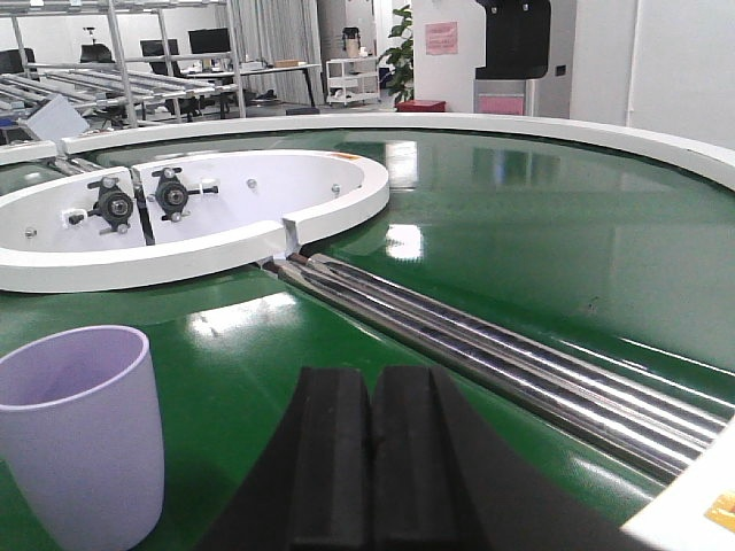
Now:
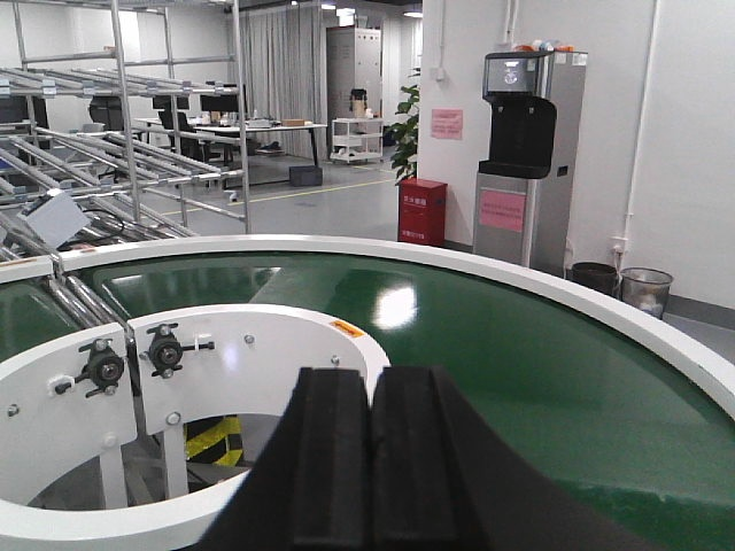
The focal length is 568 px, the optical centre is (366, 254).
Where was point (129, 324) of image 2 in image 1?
[134, 168]
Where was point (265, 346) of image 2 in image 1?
[268, 189]
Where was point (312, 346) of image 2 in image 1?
[314, 182]
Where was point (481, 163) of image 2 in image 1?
[478, 70]
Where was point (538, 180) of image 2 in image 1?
[536, 80]
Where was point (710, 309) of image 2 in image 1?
hidden
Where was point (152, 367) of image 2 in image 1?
[160, 211]
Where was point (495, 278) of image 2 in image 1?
[491, 129]
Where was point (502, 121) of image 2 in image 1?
[496, 22]
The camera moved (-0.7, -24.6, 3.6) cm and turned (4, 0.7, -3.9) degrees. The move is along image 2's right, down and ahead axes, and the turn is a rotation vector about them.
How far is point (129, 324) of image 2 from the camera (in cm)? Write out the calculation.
Same point in image 1: (134, 168)
Lens distortion: small
Without the rotation = (134, 168) rotated by (-4, -0.7, 3.9) degrees = (133, 192)
Parallax in y = 192 - 324 = -132 px
Pixels from centre = 192 - 254 = -62 px
Depth = (focal length * move down - pixels from centre * move ahead) / parallax = (568 * (-24.6) - (-62) * 3.6) / (-132) = (-13972.8 - (-223.2)) / (-132) = -13749.6 / (-132) = 104.2 cm
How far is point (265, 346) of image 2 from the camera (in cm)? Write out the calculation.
Same point in image 1: (268, 189)
Lens distortion: small
Without the rotation = (268, 189) rotated by (-4, -0.7, 3.9) degrees = (265, 222)
Parallax in y = 222 - 346 = -124 px
Pixels from centre = 222 - 254 = -32 px
Depth = (focal length * move down - pixels from centre * move ahead) / parallax = (568 * (-24.6) - (-32) * 3.6) / (-124) = (-13972.8 - (-115.2)) / (-124) = -13857.6 / (-124) = 111.8 cm
